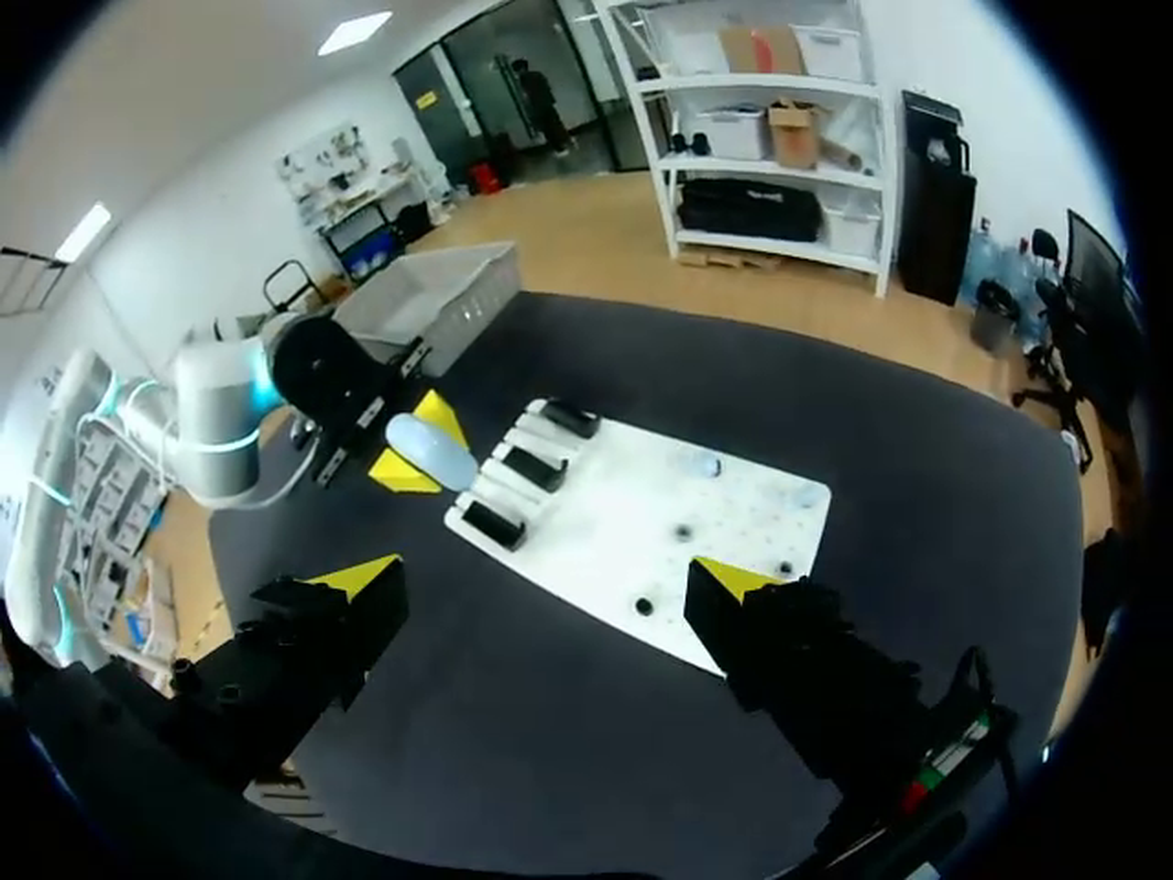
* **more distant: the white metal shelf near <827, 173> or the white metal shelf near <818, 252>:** The white metal shelf near <818, 252>.
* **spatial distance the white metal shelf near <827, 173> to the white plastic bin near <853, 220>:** 29.2 centimetres.
